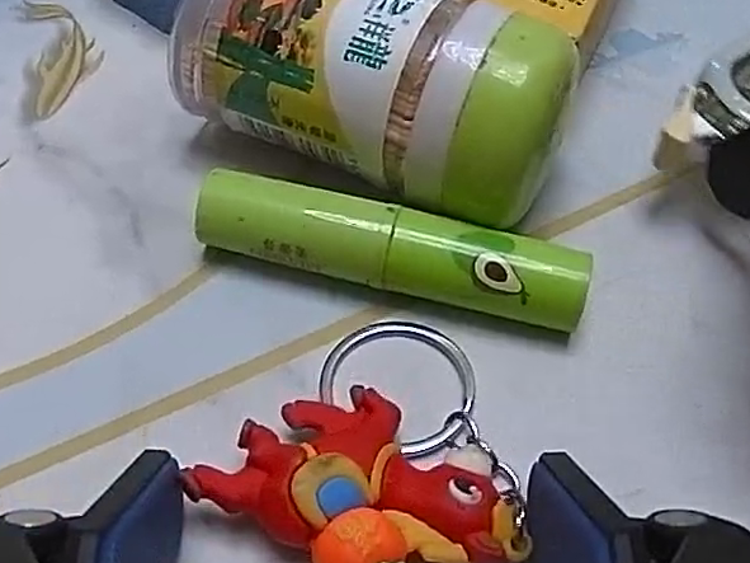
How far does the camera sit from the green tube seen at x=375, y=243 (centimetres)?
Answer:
18.8
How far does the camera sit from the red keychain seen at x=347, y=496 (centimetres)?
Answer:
15.5
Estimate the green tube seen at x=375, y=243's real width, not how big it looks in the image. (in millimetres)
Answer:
16
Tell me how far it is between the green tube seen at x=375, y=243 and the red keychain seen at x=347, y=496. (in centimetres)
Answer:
5.4
